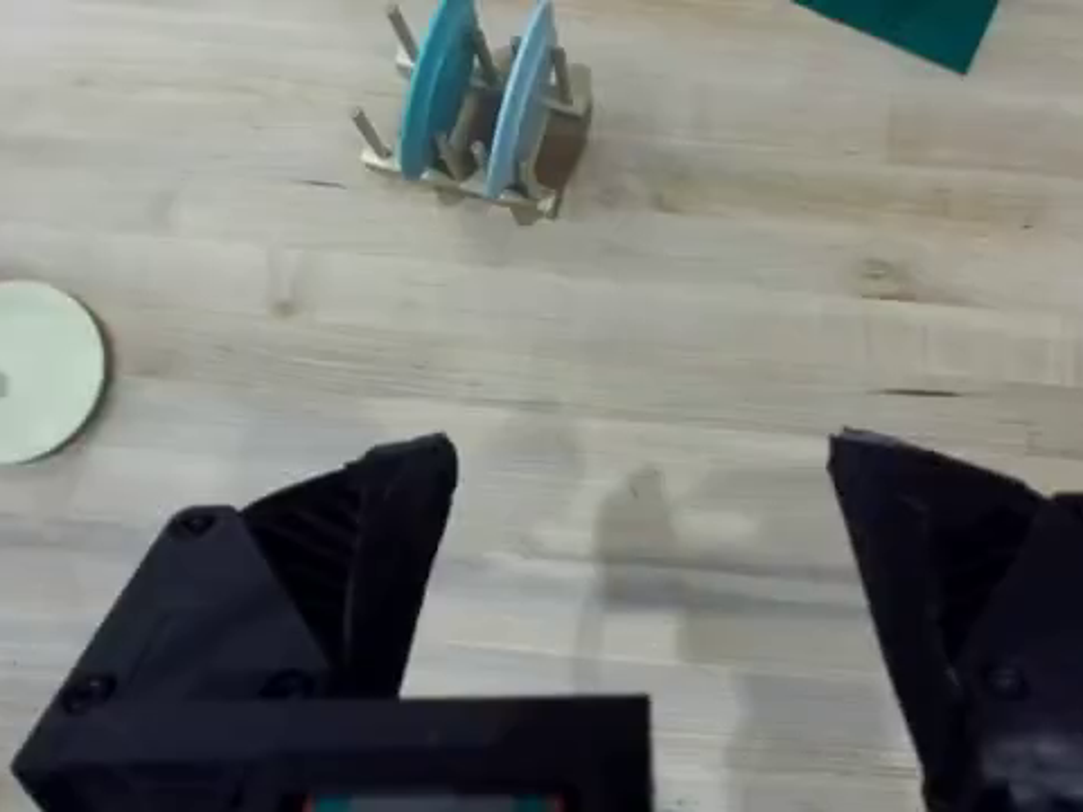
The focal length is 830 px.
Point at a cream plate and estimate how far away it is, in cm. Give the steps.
Pixel: (7, 373)
Endpoints: (15, 280), (15, 463)
Apparent size = 463 - 280 = 183 px
True size ~ 11.7 cm
Distance = focal length * true size / apparent size = 830 * 11.7 / 183 = 53.1 cm
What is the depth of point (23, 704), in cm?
49.3
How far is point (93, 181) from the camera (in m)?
0.537
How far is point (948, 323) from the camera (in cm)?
51.9
